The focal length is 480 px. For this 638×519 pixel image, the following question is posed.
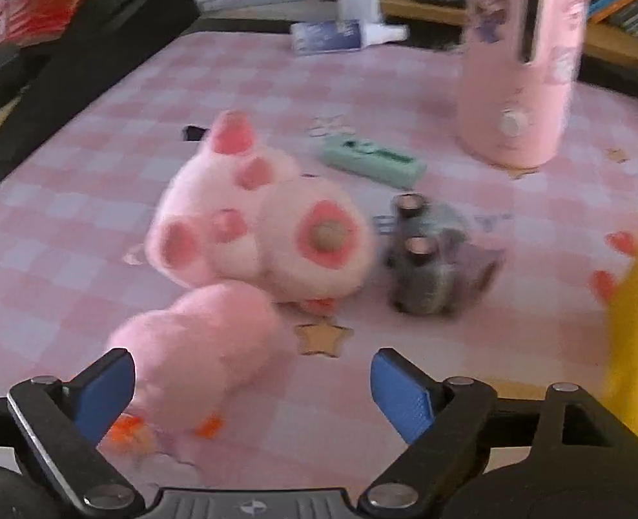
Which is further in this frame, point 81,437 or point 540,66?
point 540,66

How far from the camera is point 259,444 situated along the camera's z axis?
0.201m

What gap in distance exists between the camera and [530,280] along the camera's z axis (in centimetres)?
26.1

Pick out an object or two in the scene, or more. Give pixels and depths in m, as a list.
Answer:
- tall pink container [520,52]: 0.265 m
- pink plush paw toy [255,227]: 0.210 m
- mint-green case [371,159]: 0.316 m
- black case [113,26]: 0.446 m

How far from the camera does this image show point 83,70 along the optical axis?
40.8cm

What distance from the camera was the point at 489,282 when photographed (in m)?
0.241

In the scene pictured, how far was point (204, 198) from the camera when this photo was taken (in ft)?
0.703

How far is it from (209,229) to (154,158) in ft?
0.563

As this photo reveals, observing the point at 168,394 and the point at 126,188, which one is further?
the point at 126,188

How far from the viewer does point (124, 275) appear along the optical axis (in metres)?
0.269

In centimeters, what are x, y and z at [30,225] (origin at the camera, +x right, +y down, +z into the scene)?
(-20.6, -2.3, 30.2)

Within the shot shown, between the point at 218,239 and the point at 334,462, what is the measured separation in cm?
11.0

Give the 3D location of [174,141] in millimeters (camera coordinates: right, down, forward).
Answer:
(-113, -94, 364)

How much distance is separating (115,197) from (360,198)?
0.170m

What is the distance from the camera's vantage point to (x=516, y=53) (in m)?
0.266

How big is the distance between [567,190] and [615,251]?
0.198ft

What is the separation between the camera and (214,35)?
1.707 ft

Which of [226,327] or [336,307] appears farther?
[336,307]
